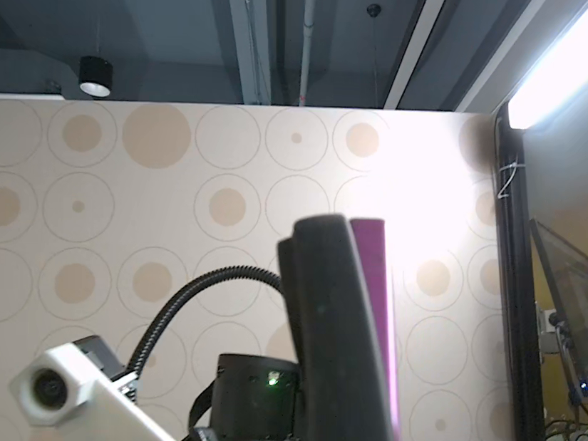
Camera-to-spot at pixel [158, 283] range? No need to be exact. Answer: about 77 cm
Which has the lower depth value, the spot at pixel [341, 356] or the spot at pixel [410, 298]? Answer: the spot at pixel [341, 356]
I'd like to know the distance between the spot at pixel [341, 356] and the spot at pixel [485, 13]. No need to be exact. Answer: about 341 cm
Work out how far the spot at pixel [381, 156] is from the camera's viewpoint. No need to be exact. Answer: about 82 cm
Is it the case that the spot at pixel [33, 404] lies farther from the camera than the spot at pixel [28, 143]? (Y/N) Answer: N
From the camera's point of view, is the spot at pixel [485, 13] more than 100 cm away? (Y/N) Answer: Y
